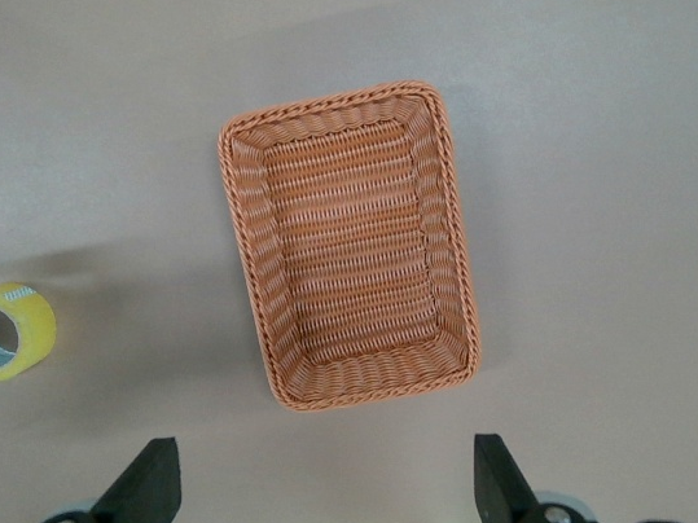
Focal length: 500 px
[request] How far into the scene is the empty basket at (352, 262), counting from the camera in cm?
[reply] About 60.8cm
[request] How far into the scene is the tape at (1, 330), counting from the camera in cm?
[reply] About 64.7cm
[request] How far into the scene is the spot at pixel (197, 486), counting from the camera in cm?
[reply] About 67.1cm
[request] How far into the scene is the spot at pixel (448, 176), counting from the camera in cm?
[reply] About 52.9cm
